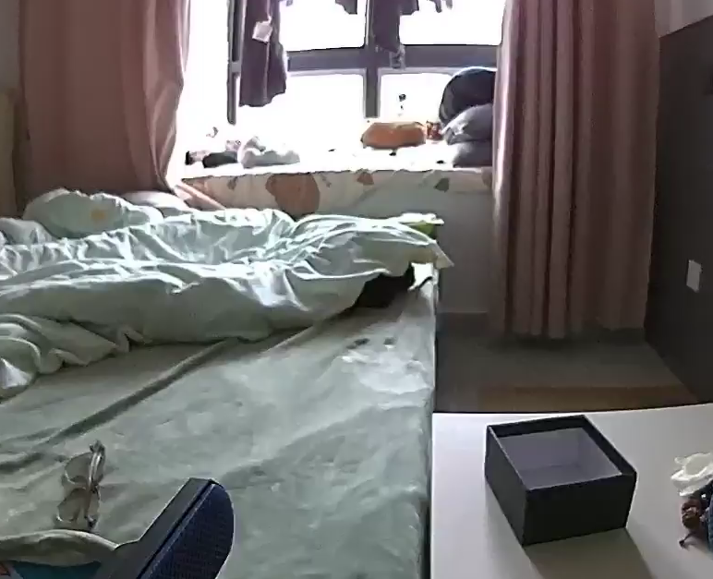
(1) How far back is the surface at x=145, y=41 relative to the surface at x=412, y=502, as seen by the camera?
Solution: 1383 mm
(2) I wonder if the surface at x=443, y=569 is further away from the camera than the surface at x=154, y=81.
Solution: no
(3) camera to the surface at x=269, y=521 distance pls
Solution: 475 mm
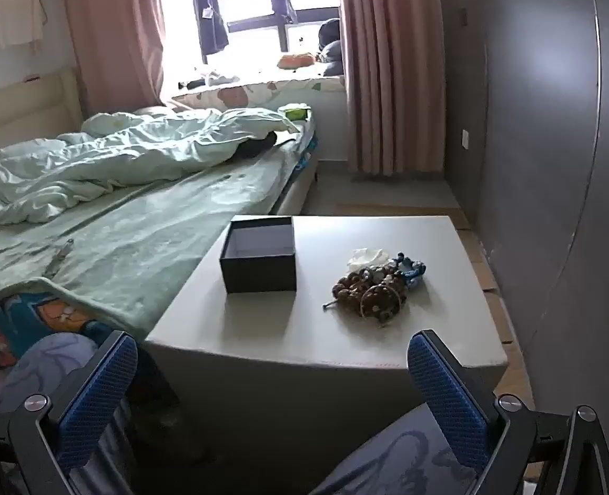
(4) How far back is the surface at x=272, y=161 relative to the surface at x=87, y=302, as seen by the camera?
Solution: 613 mm
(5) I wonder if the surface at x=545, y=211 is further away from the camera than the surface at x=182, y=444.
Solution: yes
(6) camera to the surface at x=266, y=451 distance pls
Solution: 479 mm
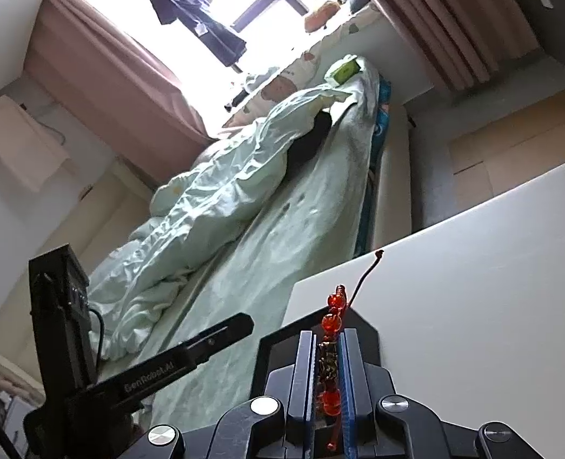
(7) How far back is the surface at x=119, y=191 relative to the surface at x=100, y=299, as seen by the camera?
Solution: 1123 mm
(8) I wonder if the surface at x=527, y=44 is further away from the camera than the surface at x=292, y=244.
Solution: yes
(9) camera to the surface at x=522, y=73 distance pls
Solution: 1111 mm
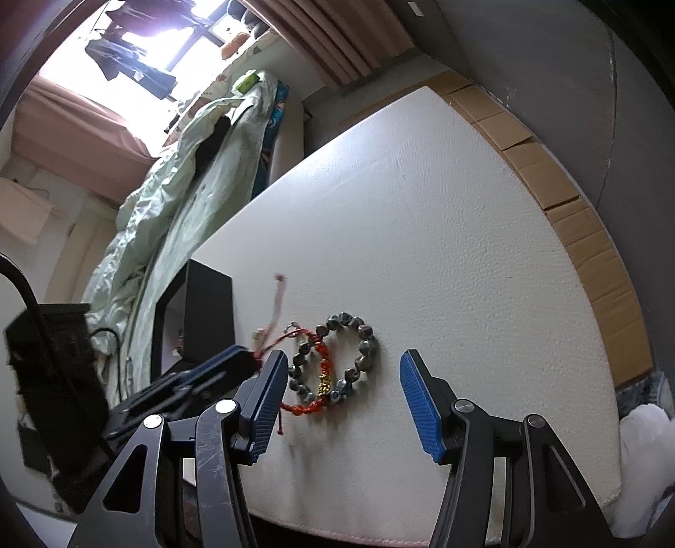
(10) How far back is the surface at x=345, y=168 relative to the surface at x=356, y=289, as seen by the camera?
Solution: 51 mm
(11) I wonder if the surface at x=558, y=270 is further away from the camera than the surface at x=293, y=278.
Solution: no
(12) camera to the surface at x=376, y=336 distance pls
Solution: 149 mm
